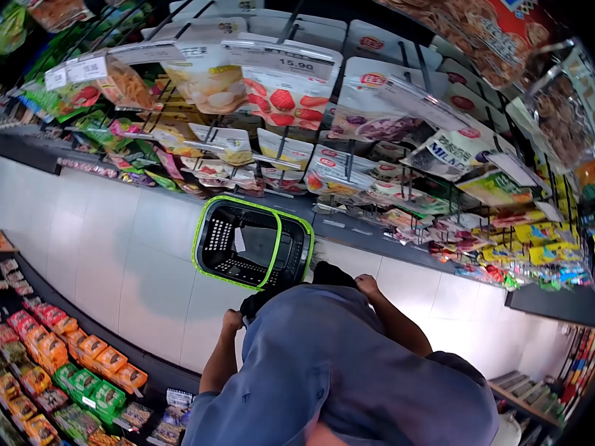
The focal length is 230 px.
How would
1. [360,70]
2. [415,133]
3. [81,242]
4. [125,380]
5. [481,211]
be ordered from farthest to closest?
[81,242] > [125,380] > [481,211] > [415,133] > [360,70]

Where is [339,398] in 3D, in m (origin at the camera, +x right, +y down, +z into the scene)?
(0.048, 0.182, 0.184)

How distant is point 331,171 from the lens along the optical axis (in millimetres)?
562

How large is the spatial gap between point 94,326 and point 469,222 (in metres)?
2.256

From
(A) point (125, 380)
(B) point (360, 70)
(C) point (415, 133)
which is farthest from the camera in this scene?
(A) point (125, 380)

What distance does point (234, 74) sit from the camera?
1.046 feet

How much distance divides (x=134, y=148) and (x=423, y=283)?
2007 mm

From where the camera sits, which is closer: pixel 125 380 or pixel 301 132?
pixel 301 132

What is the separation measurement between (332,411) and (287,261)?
1.197 meters

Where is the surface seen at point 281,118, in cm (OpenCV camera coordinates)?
(-2.7, -18.5, 37.7)

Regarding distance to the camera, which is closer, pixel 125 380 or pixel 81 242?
pixel 125 380

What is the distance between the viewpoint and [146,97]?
1.111ft

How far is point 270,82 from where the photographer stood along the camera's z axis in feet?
0.927

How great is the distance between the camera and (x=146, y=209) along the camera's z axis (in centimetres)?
140.9

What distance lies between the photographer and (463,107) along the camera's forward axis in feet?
0.890

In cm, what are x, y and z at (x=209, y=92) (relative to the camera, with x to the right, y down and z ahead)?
(-15.8, -24.2, 35.0)

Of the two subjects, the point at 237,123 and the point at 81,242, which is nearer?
the point at 237,123

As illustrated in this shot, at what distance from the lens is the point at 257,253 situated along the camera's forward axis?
1399 millimetres

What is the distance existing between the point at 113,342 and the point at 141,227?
37.84 inches

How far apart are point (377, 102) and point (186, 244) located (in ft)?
5.149

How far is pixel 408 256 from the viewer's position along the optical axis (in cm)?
137.8

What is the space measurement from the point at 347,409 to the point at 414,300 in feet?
5.533

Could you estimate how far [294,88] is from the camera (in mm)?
286
